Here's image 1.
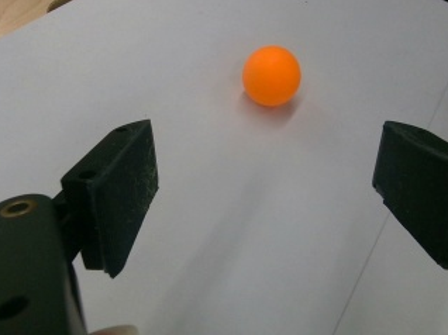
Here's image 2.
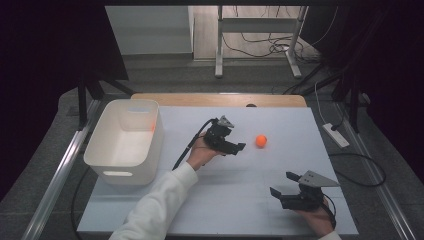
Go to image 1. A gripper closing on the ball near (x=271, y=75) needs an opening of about 3.8 centimeters.
